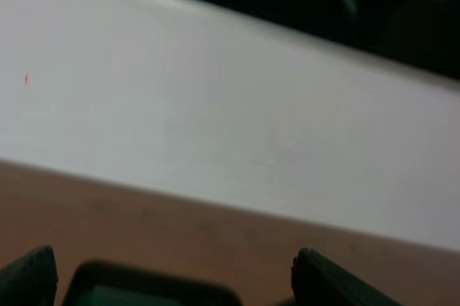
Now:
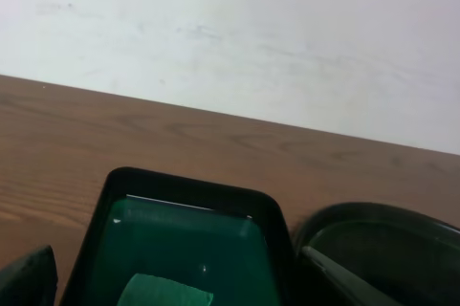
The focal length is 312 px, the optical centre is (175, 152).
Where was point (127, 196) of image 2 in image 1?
[96, 287]
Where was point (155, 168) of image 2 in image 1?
[123, 257]
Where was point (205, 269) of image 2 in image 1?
out of view
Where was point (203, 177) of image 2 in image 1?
[170, 266]
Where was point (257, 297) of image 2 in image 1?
out of view
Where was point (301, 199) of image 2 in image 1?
[264, 288]
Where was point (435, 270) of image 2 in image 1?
out of view
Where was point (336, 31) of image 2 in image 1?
[289, 128]
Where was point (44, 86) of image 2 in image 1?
[19, 168]
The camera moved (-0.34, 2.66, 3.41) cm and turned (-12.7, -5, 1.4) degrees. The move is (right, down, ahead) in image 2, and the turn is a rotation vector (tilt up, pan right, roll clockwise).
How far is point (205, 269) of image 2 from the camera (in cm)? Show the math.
Match in image 1: out of view, so can't triangulate
Depth by eye ≈ 29.6 cm
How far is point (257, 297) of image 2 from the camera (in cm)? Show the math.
Match in image 1: out of view, so can't triangulate
Depth by eye ≈ 28.0 cm
